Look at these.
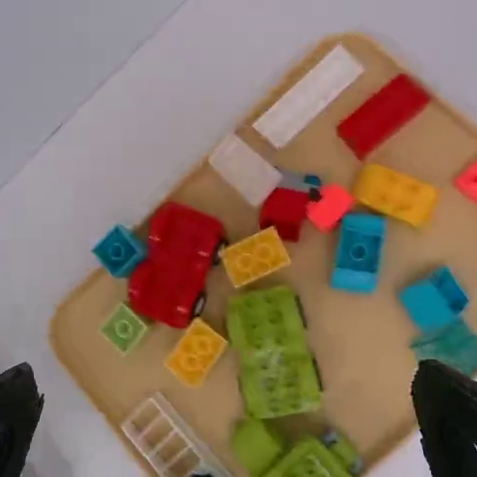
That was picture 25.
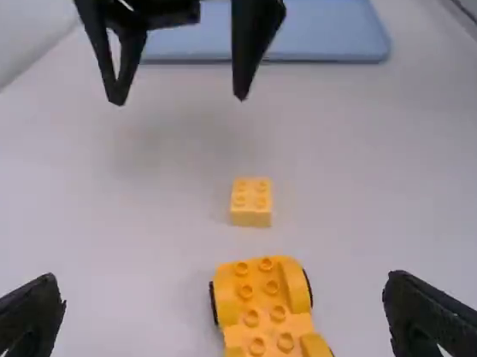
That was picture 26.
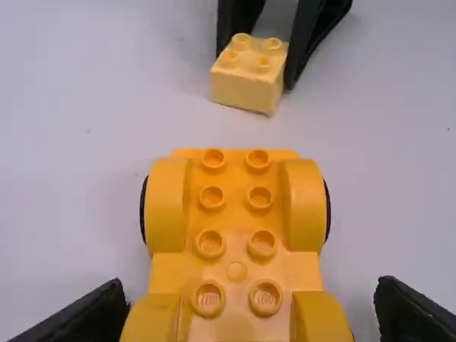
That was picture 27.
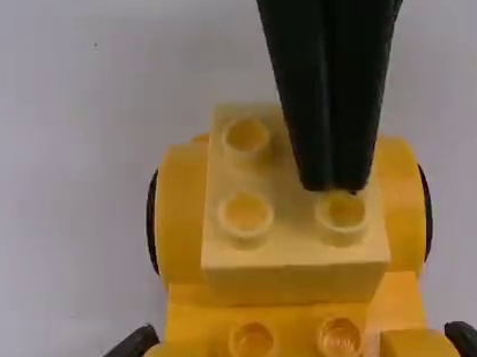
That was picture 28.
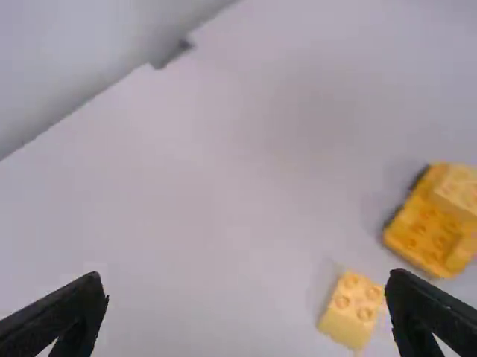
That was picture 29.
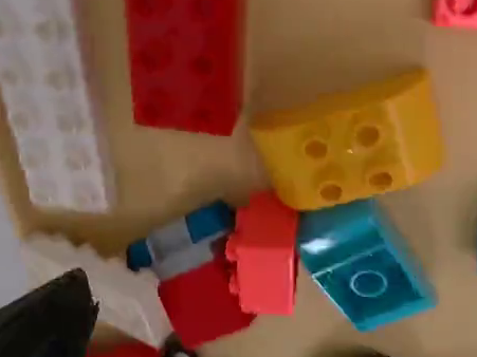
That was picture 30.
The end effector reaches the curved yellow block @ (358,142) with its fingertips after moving 2.1 centimeters right, 1.4 centimeters up and 4.9 centimeters forward.
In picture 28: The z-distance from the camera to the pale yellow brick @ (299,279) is 8.0 centimeters.
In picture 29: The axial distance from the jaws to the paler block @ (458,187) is 12.6 centimeters.
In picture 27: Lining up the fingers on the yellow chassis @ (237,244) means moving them 0.4 centimeters left and 1.6 centimeters up.
